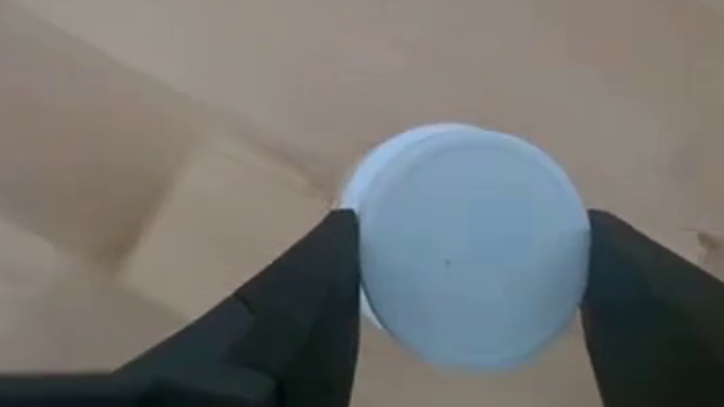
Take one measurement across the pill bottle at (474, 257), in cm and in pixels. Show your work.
Real span ≈ 3.7 cm
Endpoints: (445, 122), (498, 368)
Span in the image = √((498 - 445)² + (368 - 122)²) = 252 px
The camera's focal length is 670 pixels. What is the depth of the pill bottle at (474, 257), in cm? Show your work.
Depth = focal length × real span / span in the image = 670 × 3.7 / 252 = 9.8 cm
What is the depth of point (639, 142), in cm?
17.5
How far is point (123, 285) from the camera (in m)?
0.164
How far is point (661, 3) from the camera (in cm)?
17.8
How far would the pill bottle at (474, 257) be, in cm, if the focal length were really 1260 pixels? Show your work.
Depth = focal length × real span / span in the image = 1260 × 3.7 / 252 = 18.5 cm
